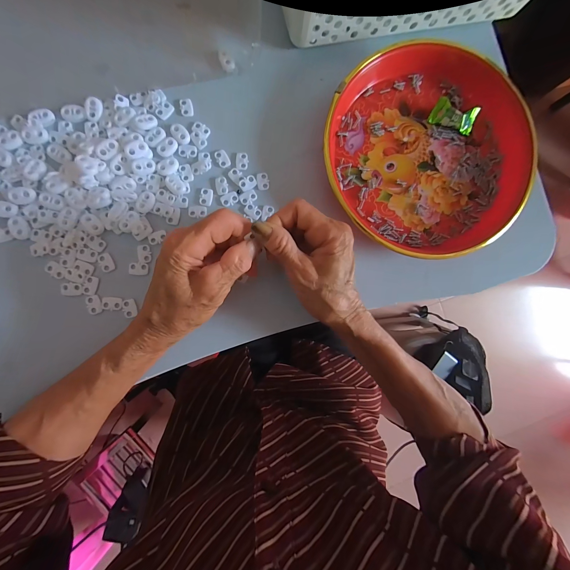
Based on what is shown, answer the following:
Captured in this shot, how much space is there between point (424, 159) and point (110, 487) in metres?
1.060

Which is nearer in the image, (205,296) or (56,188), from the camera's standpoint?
(205,296)

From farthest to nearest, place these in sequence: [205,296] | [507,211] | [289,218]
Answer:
1. [507,211]
2. [289,218]
3. [205,296]

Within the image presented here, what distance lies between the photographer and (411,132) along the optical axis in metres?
0.288

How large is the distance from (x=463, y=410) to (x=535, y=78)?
1.682 metres

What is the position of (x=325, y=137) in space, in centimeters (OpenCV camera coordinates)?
(4.0, -14.7, 25.8)

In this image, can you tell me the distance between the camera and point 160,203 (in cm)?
26.2

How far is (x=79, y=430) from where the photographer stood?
0.696 ft

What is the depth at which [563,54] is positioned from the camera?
1066mm

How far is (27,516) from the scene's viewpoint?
0.201 m

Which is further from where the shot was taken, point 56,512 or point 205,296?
point 56,512

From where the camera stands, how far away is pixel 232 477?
0.278 meters

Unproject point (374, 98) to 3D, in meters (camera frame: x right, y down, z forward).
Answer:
(0.099, -0.206, 0.286)

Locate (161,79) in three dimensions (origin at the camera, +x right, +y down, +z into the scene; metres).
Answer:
(-0.128, -0.213, 0.269)

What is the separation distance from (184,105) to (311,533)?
16.08 inches

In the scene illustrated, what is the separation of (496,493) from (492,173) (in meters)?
0.318

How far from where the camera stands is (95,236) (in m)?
0.254

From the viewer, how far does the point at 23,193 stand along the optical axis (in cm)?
24.0

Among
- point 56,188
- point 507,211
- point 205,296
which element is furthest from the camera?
point 507,211

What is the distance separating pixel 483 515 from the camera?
211 mm

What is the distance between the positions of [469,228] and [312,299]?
20.9cm

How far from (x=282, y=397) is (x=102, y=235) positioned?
0.309 meters

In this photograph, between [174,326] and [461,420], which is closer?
[174,326]
